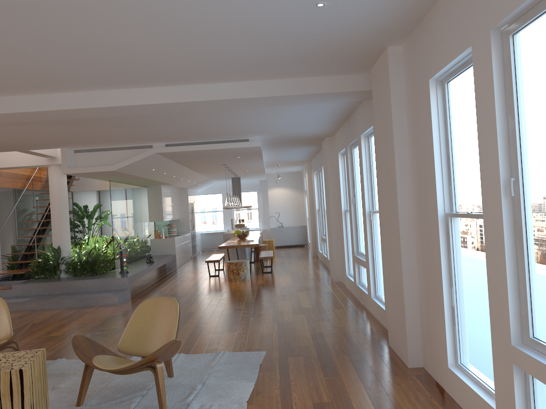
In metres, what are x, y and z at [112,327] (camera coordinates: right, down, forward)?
(-2.14, 1.65, 6.30)

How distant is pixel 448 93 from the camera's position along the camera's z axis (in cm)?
344

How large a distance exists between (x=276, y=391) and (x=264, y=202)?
14256mm

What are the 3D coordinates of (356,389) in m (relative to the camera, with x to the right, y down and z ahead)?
(0.65, 1.45, 3.71)

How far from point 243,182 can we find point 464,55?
15.3 meters

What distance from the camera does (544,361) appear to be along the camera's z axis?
2227 millimetres

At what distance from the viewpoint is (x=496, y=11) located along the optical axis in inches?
96.0

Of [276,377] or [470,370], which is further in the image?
[276,377]

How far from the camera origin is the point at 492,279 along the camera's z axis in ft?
8.77

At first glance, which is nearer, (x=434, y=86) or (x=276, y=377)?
(x=434, y=86)

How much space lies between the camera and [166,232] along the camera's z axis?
14.9 meters

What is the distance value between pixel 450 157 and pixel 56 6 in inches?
111

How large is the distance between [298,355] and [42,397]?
7.46ft

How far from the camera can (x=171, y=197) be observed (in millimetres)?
14194

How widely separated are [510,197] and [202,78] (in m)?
3.20

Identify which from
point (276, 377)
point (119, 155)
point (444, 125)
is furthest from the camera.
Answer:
point (119, 155)

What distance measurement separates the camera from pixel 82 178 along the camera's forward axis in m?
13.5

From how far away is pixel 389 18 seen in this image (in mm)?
3484

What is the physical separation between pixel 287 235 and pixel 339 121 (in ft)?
33.4

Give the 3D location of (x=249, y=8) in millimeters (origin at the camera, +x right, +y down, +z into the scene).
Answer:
(-158, -1306, 3151)

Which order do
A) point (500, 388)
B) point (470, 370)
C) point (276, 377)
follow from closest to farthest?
point (500, 388)
point (470, 370)
point (276, 377)

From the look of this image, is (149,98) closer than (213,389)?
No

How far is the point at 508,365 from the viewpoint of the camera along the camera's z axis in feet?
8.39
